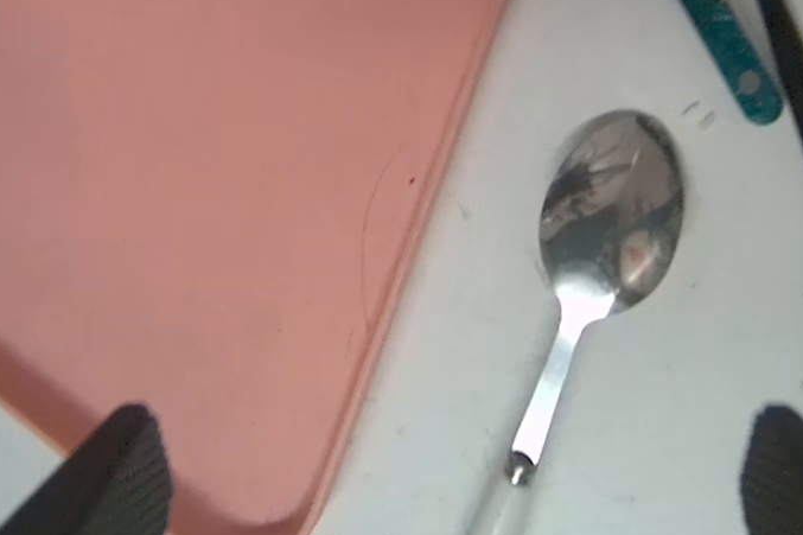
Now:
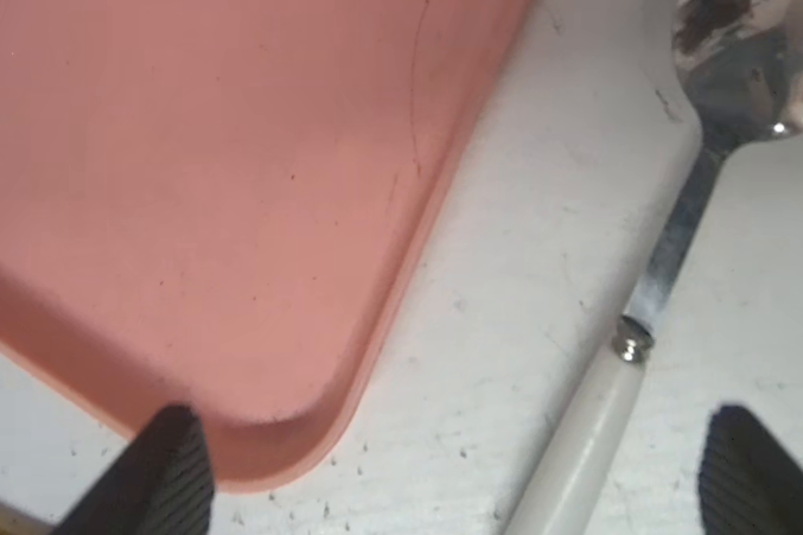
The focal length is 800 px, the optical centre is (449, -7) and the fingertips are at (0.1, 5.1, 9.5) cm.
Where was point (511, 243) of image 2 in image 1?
[435, 383]
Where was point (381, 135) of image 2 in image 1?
[340, 298]
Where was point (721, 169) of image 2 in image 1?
[582, 325]
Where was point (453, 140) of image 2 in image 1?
[388, 299]
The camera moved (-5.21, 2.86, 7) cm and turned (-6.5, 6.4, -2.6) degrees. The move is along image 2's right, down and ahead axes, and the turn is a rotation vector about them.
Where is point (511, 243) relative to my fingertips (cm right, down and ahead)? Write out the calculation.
In image 1: (435, 383)
Lens distortion: small
Without the rotation = (435, 383) rotated by (6.5, -6.4, 2.6) degrees = (333, 276)
Shift in x = 333 − 511 = -178 px
Pixels from centre = 333 − 449 = -116 px
Depth = (focal length × move right − pixels from centre × move ahead) ÷ shift = (800 × (-5.21) − (-116) × 7) ÷ (-178) = (-4168 − (-812)) ÷ (-178) = -3356 ÷ (-178) = 18.9 cm
Right of the camera ≈ 1.5 cm
Down from the camera ≈ 5.5 cm
Offset = (right, down, depth) − fingertips = (1.5, 5.5, 18.9) − (0.1, 5.1, 9.5) = (1.4, 0.4, 9.4) cm
Would the fingertips close on that exact spot? no
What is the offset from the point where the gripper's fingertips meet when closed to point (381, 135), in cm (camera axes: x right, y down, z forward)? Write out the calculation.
In image 1: (340, 298)
Lens distortion: small
Without the rotation = (340, 298) rotated by (6.5, -6.4, 2.6) degrees = (241, 196)
Shift in x = 241 − 381 = -140 px
Pixels from centre = 241 − 449 = -208 px
Depth = (focal length × move right − pixels from centre × move ahead) ÷ shift = (800 × (-5.21) − (-208) × 7) ÷ (-140) = (-4168 − (-1456)) ÷ (-140) = -2712 ÷ (-140) = 19.4 cm
Right of the camera ≈ -1.7 cm
Down from the camera ≈ 3.2 cm
Offset = (right, down, depth) − fingertips = (-1.7, 3.2, 19.4) − (0.1, 5.1, 9.5) = (-1.8, -1.9, 9.9) cm
Would the fingertips close on that exact spot? no
